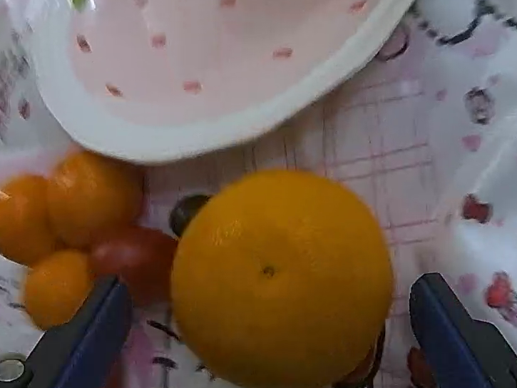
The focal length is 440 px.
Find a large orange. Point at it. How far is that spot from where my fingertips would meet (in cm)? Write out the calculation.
Where the fingertips would meet: pixel (274, 288), depth ≈ 12.9 cm
Large orange: pixel (282, 282), depth ≈ 10.1 cm
Ahead = object depth - fingertip depth = 10.1 - 12.9 = -2.8 cm
Right of the fingertips ≈ 0.2 cm
Down from the fingertips ≈ -0.9 cm
Straight-line distance = √(ahead² + right² + down²) = √((-2.8)² + 0.2² + (-0.9)²) = 2.9 cm
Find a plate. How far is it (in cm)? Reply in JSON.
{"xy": [202, 33], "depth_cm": 18.3}
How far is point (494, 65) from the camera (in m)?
0.118
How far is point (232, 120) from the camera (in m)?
0.144
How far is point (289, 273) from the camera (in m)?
0.102
